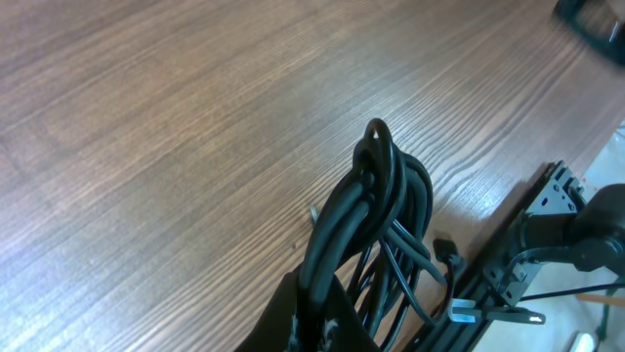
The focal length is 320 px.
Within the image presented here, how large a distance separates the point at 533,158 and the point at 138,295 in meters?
0.573

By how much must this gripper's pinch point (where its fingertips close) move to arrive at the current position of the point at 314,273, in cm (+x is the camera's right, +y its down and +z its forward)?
(0.1, -0.8, -1.2)

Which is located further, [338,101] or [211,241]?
[338,101]

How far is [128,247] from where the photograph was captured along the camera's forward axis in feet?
1.035

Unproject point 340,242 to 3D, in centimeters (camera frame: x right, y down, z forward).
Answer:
(0.7, 1.8, 8.7)

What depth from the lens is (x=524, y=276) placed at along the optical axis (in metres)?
0.414

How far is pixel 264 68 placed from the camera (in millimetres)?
391

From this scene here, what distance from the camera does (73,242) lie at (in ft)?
0.994

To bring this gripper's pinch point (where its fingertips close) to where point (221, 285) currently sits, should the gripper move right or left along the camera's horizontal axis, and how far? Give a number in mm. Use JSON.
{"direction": "left", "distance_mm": 96}

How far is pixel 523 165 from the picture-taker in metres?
0.487

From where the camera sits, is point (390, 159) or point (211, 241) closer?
point (390, 159)

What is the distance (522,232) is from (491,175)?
0.294 ft

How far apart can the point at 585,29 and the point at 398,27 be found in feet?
0.951

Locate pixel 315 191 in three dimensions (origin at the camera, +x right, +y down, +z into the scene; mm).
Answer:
(3, 17, 382)

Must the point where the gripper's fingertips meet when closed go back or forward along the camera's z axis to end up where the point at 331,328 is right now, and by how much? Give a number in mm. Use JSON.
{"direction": "back", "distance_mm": 28}

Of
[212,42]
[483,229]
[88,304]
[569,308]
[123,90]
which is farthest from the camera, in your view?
[569,308]

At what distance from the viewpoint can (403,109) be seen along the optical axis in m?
0.440

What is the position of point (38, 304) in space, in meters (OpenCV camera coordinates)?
(-0.251, 0.117, 0.287)

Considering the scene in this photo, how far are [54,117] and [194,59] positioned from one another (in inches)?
6.10

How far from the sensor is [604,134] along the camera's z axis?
0.556m

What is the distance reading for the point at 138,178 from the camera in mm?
329

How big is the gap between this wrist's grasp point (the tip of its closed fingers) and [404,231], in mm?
40

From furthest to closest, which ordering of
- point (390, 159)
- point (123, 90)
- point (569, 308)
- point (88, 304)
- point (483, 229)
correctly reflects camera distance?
point (569, 308), point (483, 229), point (123, 90), point (88, 304), point (390, 159)

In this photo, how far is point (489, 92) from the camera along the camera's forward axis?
493 millimetres

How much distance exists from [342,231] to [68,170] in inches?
13.29

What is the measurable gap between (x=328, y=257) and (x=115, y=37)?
38.7cm
